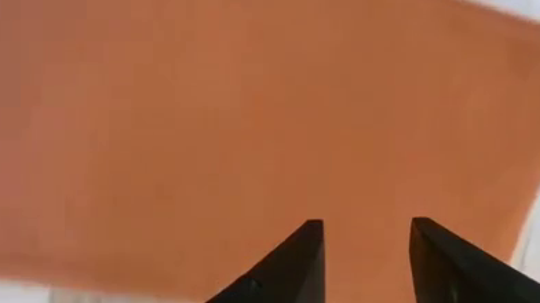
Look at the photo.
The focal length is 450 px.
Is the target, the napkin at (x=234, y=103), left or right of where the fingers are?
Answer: To center on the napkin at (x=234, y=103), the arm must translate left.
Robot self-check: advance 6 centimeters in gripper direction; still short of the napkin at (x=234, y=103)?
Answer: No
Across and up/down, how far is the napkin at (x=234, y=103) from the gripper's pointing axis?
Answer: To center the napkin at (x=234, y=103) on the tool axis, the gripper moves 4.1 centimeters left and 2.4 centimeters up.
